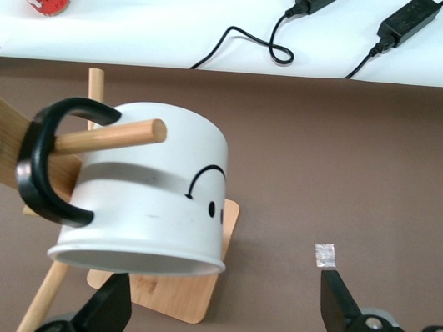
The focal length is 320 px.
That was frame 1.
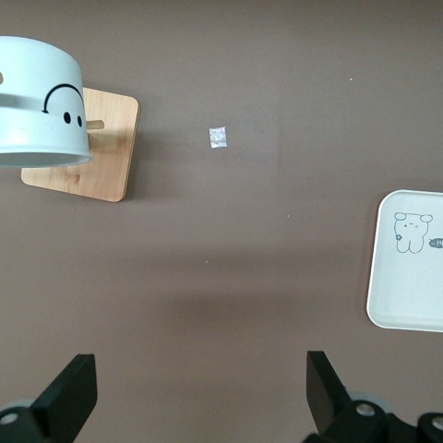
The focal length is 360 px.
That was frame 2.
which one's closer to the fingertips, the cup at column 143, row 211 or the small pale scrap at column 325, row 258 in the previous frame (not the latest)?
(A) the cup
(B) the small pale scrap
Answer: A
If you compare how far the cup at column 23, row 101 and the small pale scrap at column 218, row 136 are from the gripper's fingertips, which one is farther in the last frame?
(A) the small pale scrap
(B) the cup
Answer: A
